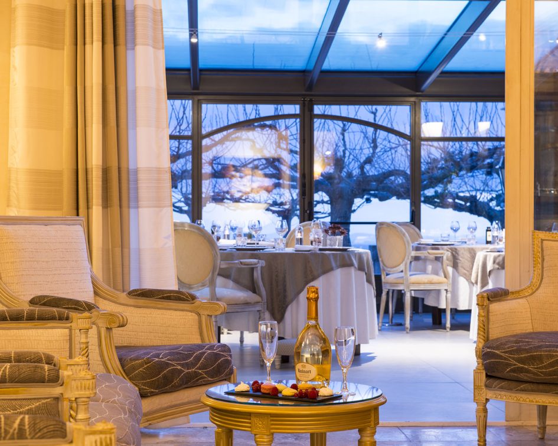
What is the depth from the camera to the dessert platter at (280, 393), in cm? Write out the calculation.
Opposite edges: (235, 387), (342, 396)
Real size across the line of sight ≈ 30.6 cm
Apparent size = √((342 − 235)² + (396 − 387)²) = 107 px
Focal length ≈ 730 px
Depth = focal length × real size ÷ apparent size = 730 × 30.6 ÷ 107 = 208.8 cm
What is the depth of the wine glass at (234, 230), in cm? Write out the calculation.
Opposite edges: (232, 219), (234, 239)
Real size across the line of sight ≈ 23.2 cm
Apparent size = √((234 − 232)² + (239 − 219)²) = 20 px
Depth = focal length × real size ÷ apparent size = 730 × 23.2 ÷ 20 = 846.8 cm
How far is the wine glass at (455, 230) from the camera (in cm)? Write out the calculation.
Opposite edges: (455, 220), (455, 240)
Real size across the line of sight ≈ 22.2 cm
Apparent size = 240 − 220 = 20 px
Depth = focal length × real size ÷ apparent size = 730 × 22.2 ÷ 20 = 810.3 cm
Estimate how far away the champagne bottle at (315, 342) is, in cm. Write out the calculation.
Opposite edges: (313, 285), (313, 385)
Real size across the line of sight ≈ 29.9 cm
Apparent size = 385 − 285 = 100 px
Depth = focal length × real size ÷ apparent size = 730 × 29.9 ÷ 100 = 218.3 cm
